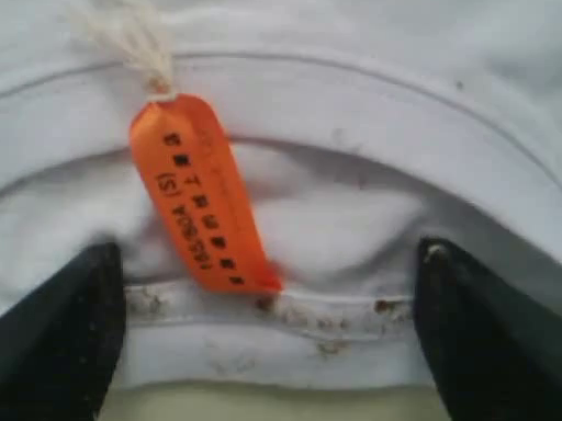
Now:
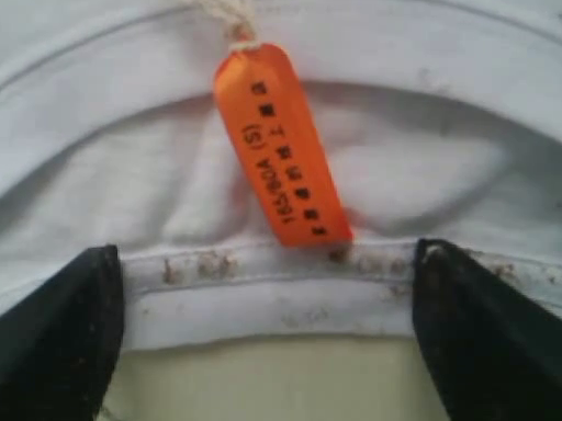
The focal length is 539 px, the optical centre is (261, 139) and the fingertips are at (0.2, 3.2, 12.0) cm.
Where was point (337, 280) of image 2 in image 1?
[264, 329]
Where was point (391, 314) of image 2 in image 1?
[319, 370]
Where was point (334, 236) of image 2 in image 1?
[254, 286]
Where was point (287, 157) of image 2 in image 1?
[203, 205]
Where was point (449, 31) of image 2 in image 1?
[359, 94]
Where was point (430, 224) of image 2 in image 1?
[351, 278]
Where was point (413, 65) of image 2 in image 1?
[328, 124]
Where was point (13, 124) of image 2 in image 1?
out of view
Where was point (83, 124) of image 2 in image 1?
[8, 173]
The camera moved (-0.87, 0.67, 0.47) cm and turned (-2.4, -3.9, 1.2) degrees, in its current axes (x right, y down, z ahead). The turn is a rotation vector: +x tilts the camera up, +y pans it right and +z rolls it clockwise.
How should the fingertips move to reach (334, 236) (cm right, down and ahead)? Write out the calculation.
Same point in image 1: (254, 286)
Lens distortion: small
Without the rotation = (254, 286) rotated by (2.4, 3.9, -1.2) degrees = (293, 262)
Disparity in x = 293 - 334 = -41 px
Pixels from centre = 293 - 261 = 32 px
Depth = (focal length * move right - pixels from centre * move ahead) / disparity = (539 * (-0.87) - 32 * 0.47) / (-41) = (-468.93 - 15.04) / (-41) = -483.97 / (-41) = 11.8 cm
Right of the camera = (x - centre x) * depth / focal length = (334 - 261) * 11.8 / 539 = 1.6 cm
Down from the camera = (y - centre y) * depth / focal length = (236 - 139) * 11.8 / 539 = 2.1 cm
Offset = (right, down, depth) - fingertips = (1.6, 2.1, 11.8) - (0.2, 3.2, 12.0) = (1.4, -1.1, -0.2) cm
Between the fingers? maybe
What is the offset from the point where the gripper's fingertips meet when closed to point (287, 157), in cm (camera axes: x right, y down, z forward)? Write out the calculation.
Same point in image 1: (203, 205)
Lens distortion: small
Without the rotation = (203, 205) rotated by (2.4, 3.9, -1.2) degrees = (241, 183)
Disparity in x = 241 - 287 = -46 px
Pixels from centre = 241 - 261 = -20 px
Depth = (focal length * move right - pixels from centre * move ahead) / disparity = (539 * (-0.87) - (-20) * 0.47) / (-46) = (-468.93 - (-9.4)) / (-46) = -459.53 / (-46) = 10.0 cm
Right of the camera = (x - centre x) * depth / focal length = (287 - 261) * 10.0 / 539 = 0.5 cm
Down from the camera = (y - centre y) * depth / focal length = (157 - 139) * 10.0 / 539 = 0.3 cm
Offset = (right, down, depth) - fingertips = (0.5, 0.3, 10.0) - (0.2, 3.2, 12.0) = (0.3, -2.9, -2.0) cm
Between the fingers? no
